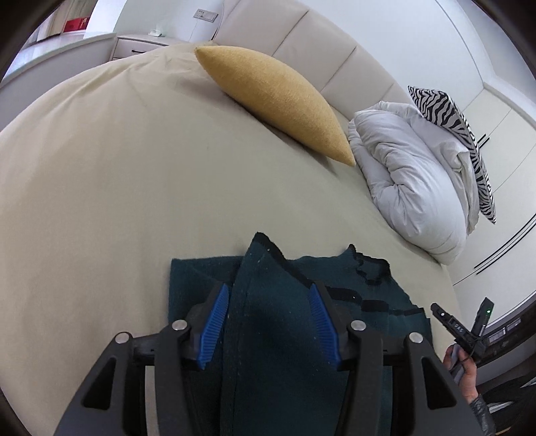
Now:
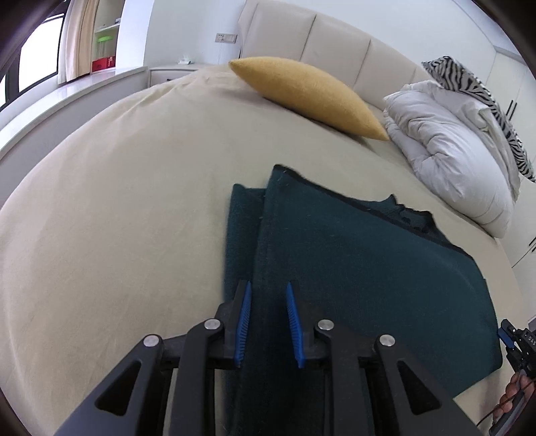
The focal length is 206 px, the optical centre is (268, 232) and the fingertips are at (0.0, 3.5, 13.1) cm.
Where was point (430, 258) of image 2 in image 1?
[380, 321]
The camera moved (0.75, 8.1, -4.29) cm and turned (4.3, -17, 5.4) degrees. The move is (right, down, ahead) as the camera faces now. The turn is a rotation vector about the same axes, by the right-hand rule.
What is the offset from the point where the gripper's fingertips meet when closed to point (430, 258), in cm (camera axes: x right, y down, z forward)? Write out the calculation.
Same point in image 1: (380, 321)
Lens distortion: too large to triangulate
Depth: about 20.9 cm
Right of the camera: about 21.5 cm
Down from the camera: about 3.5 cm
Offset = (right, down, depth) - fingertips = (21.5, 3.5, 20.9) - (0.0, 3.5, 13.1) = (21.5, 0.0, 7.8) cm
Is that point where the fingertips would close? no
